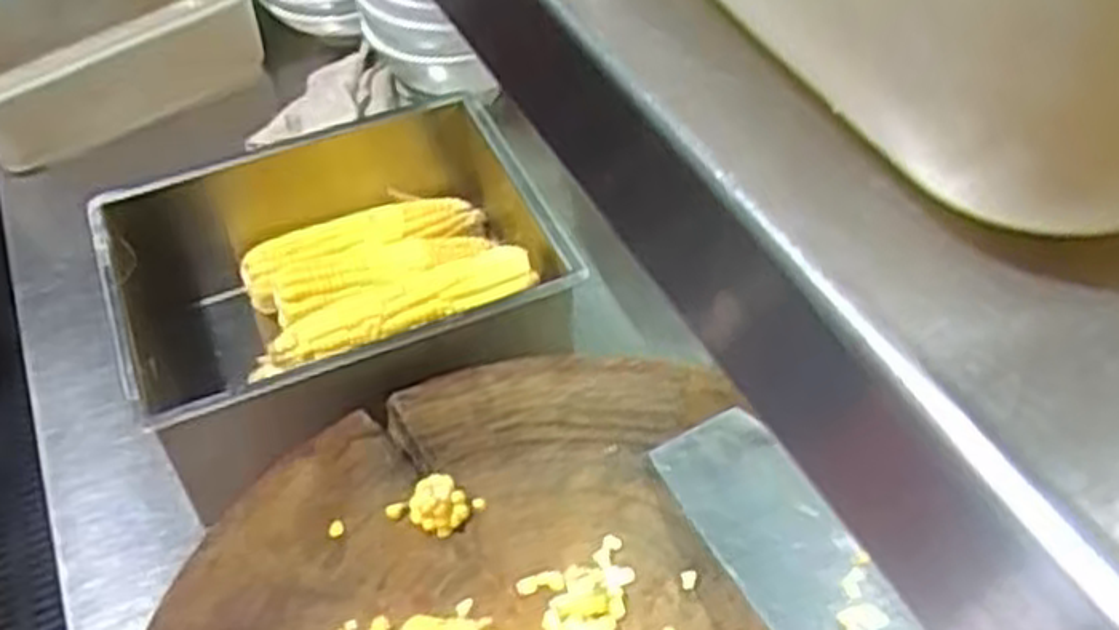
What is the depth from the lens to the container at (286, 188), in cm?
82.3
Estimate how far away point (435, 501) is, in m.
0.648
